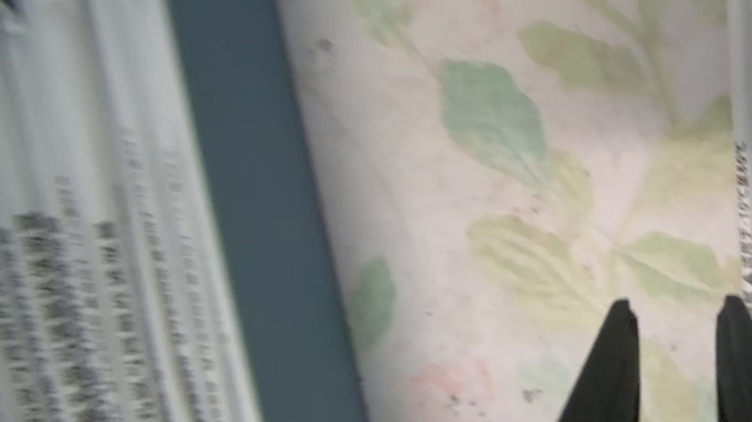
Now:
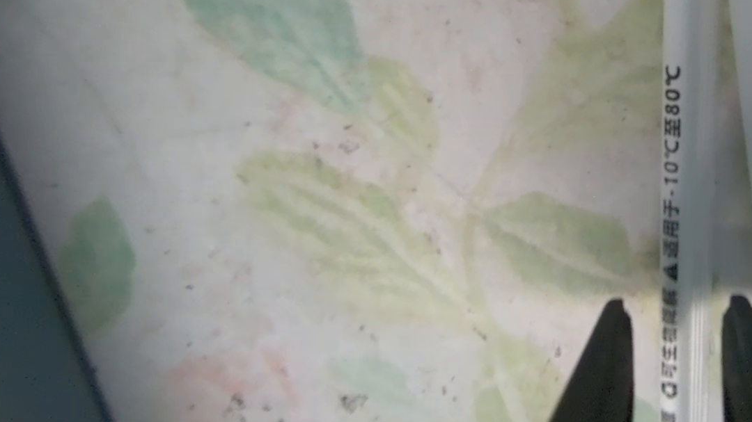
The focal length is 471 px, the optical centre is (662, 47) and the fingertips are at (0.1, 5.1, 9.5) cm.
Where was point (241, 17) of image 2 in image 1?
[475, 132]
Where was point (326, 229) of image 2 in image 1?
[520, 266]
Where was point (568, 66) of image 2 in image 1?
[673, 147]
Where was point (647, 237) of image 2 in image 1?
[730, 257]
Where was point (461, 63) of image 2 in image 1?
[607, 150]
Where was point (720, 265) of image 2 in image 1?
out of view
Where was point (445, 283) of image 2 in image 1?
[596, 300]
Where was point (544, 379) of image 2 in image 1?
[664, 370]
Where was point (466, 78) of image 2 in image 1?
[610, 159]
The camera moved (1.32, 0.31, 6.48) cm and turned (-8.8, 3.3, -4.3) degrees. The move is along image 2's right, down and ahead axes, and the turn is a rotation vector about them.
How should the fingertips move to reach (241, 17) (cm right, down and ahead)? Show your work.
Match in image 1: (475, 132)
Lens distortion: small
With the camera's turn undone = (475, 132) rotated by (8.8, -3.3, 4.3) degrees = (442, 45)
Disparity in x = 442 − 241 = 201 px
Pixels from centre = 442 − 662 = -220 px
Depth = (focal length × move right − pixels from centre × move ahead) ÷ disparity = (471 × 1.32 − (-220) × 6.48) ÷ 201 = (621.72 − (-1425.6)) ÷ 201 = 2047.32 ÷ 201 = 10.2 cm
Right of the camera = (x − centre x) × depth ÷ focal length = (241 − 662) × 10.2 ÷ 471 = -9.1 cm
Down from the camera = (y − centre y) × depth ÷ focal length = (17 − 47) × 10.2 ÷ 471 = -0.6 cm
From the fingertips = (right, down, depth) − fingertips = (-9.1, -0.6, 10.2) − (0.1, 5.1, 9.5) = (-9.2, -5.7, 0.7) cm
Between the fingers? no
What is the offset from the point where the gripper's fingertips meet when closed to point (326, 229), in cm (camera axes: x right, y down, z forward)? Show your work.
Match in image 1: (520, 266)
Lens distortion: small
With the camera's turn undone = (520, 266) rotated by (8.8, -3.3, 4.3) degrees = (486, 175)
Disparity in x = 486 − 326 = 160 px
Pixels from centre = 486 − 662 = -176 px
Depth = (focal length × move right − pixels from centre × move ahead) ÷ disparity = (471 × 1.32 − (-176) × 6.48) ÷ 160 = (621.72 − (-1140.48)) ÷ 160 = 1762.2 ÷ 160 = 11.0 cm
Right of the camera ≈ -7.9 cm
Down from the camera ≈ 4.0 cm
From the fingertips = (right, down, depth) − fingertips = (-7.9, 4.0, 11.0) − (0.1, 5.1, 9.5) = (-8.0, -1.1, 1.5) cm
Between the fingers? no
